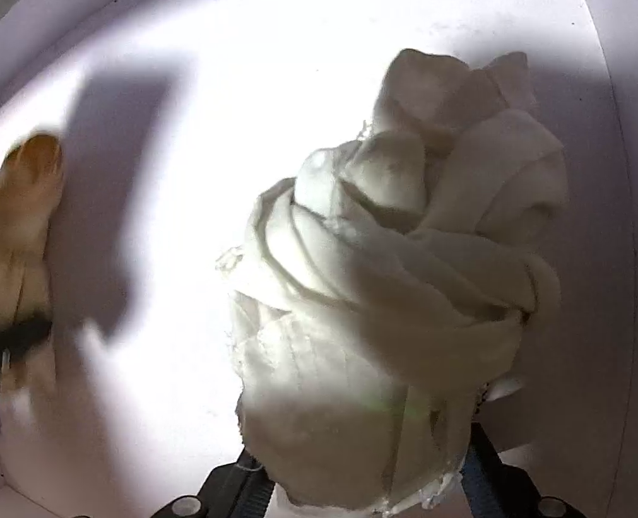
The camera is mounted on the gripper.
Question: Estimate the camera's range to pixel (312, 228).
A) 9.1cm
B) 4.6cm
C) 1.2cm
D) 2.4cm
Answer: A

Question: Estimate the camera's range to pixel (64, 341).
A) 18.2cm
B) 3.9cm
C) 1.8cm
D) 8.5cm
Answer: A

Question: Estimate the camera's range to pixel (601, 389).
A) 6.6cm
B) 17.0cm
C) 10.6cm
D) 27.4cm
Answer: C

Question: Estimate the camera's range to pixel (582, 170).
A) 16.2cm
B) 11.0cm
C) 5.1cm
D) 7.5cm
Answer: B

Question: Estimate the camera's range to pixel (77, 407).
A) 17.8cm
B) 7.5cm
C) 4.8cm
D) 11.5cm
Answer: A

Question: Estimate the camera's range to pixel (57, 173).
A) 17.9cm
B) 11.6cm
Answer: A

